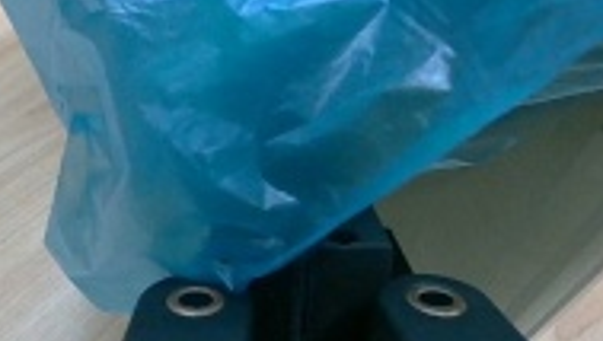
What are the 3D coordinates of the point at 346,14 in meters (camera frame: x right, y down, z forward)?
(0.004, -0.016, 0.072)

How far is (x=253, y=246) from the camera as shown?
0.08 m

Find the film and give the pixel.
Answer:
(301, 27)

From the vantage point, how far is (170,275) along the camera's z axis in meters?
0.09

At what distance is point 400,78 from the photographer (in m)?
0.07

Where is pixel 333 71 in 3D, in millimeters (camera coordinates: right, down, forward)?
(3, -10, 74)

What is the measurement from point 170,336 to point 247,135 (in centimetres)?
2.3

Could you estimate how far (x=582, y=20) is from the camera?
8.8cm

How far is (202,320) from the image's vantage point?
0.240 ft

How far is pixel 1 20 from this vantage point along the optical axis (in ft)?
1.09

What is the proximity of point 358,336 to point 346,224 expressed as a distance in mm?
13

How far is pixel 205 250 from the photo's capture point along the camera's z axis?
80mm

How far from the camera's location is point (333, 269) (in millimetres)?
81

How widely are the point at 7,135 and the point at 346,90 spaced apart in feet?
0.80
